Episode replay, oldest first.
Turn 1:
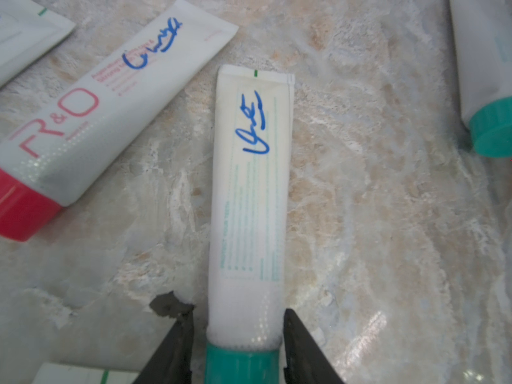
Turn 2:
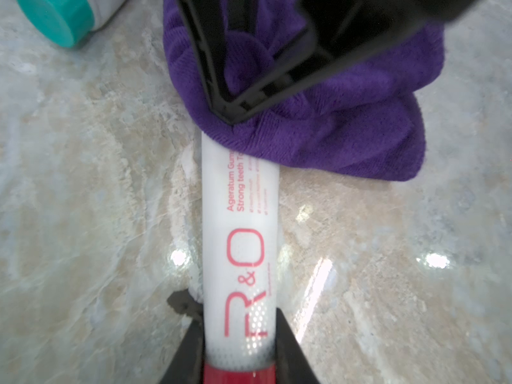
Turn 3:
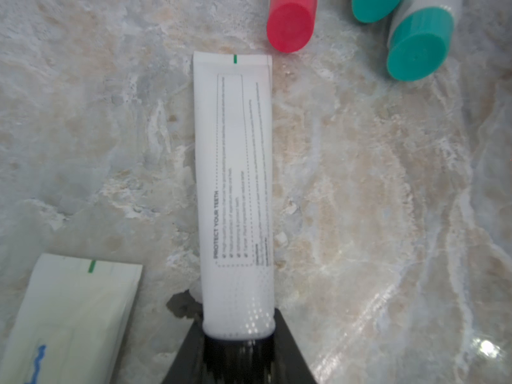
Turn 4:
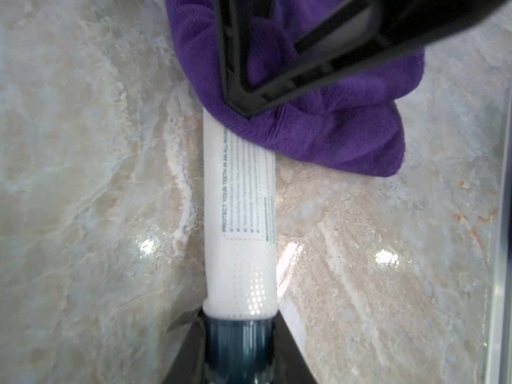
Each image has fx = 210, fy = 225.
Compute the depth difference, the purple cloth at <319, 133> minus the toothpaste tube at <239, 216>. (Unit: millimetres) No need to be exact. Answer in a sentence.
The purple cloth at <319, 133> is farther from the camera than the toothpaste tube at <239, 216> by 30 millimetres.
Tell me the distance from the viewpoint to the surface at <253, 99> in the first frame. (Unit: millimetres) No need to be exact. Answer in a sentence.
Along the camera's viewing axis, the surface at <253, 99> in the first frame is 117 millimetres out.
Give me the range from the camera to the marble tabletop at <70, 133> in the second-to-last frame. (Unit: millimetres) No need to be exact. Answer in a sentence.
The marble tabletop at <70, 133> in the second-to-last frame is at a depth of 113 millimetres.
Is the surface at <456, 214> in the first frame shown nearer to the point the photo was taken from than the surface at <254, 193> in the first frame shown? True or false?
false
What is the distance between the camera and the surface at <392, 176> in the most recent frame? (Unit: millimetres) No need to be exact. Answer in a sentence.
In camera coordinates, the surface at <392, 176> in the most recent frame has a depth of 158 millimetres.
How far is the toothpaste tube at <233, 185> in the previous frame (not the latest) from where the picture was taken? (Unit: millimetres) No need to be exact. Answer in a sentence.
The distance between the lens and the toothpaste tube at <233, 185> in the previous frame (not the latest) is 100 millimetres.
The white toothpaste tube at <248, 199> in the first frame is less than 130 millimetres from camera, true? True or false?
true
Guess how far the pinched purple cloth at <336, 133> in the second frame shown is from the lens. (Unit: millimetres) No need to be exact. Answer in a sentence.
In camera coordinates, the pinched purple cloth at <336, 133> in the second frame shown has a depth of 112 millimetres.
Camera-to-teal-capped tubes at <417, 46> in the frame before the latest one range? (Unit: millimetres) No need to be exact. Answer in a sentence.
The teal-capped tubes at <417, 46> in the frame before the latest one sits 123 millimetres from the camera.
